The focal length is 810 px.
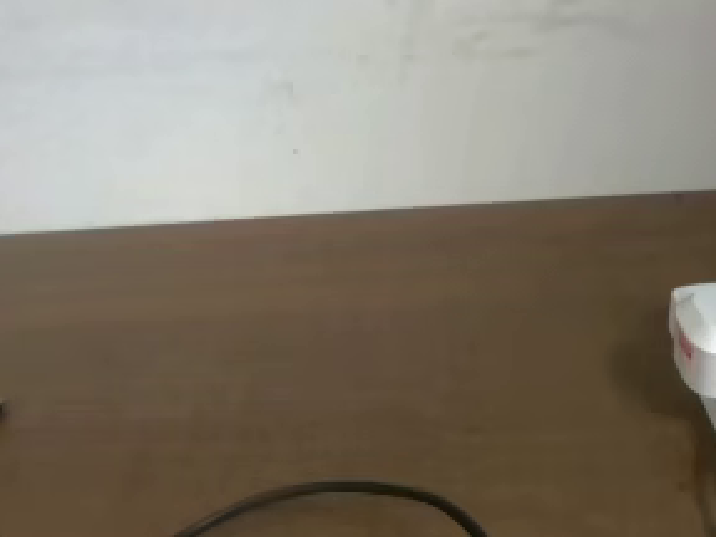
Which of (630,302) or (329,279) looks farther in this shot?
(329,279)

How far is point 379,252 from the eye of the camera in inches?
22.44

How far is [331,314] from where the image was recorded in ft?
1.642

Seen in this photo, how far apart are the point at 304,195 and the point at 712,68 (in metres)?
0.315

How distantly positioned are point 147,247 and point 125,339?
13.3 cm

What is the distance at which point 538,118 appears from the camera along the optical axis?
596 millimetres

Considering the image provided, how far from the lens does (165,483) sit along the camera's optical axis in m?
0.375

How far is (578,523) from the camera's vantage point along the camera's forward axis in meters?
0.324

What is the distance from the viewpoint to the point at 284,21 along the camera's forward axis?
579mm

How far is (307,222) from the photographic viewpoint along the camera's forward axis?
2.055ft

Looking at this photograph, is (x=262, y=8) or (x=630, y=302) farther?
(x=262, y=8)

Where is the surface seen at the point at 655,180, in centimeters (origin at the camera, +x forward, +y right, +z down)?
(61.2, 23.0, -6.8)

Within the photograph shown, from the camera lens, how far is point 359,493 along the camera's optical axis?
0.355 metres

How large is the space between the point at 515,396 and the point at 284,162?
0.296 meters

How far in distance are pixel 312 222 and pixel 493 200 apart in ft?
0.465

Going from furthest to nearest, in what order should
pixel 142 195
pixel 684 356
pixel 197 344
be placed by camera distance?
pixel 142 195 → pixel 197 344 → pixel 684 356

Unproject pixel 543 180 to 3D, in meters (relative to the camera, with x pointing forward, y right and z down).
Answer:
(0.618, 0.143, -0.068)
